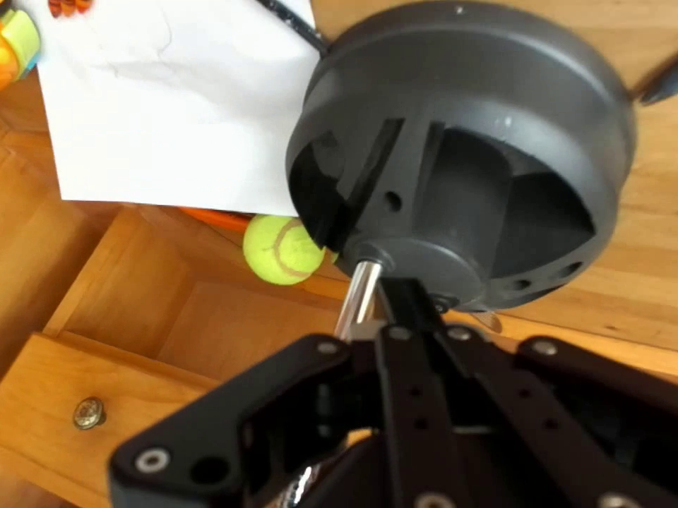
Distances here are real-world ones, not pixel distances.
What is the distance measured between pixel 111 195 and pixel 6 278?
18.4 cm

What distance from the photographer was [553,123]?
203 mm

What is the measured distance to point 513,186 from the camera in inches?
10.35

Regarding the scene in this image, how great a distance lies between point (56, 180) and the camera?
1.634 feet

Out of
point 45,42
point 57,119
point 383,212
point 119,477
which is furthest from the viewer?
point 57,119

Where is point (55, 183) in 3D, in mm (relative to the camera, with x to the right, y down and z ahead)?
(-286, -71, 504)

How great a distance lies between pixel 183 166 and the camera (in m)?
0.373

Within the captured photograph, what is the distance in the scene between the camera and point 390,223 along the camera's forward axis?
22.7 cm

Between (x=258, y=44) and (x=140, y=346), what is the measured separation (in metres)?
0.364

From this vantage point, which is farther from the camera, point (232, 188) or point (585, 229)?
point (232, 188)

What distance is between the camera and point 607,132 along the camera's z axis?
8.69 inches

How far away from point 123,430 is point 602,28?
0.347 m

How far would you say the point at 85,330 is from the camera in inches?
17.53

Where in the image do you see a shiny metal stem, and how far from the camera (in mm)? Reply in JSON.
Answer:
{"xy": [361, 293], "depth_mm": 239}

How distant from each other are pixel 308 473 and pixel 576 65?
7.44 inches

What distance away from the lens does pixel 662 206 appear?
28.6cm

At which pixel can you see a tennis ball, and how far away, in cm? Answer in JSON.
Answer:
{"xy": [283, 251], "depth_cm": 37.7}

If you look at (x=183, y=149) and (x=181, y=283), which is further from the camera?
(x=181, y=283)

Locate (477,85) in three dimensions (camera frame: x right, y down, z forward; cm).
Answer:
(5.2, -6.4, 20.2)
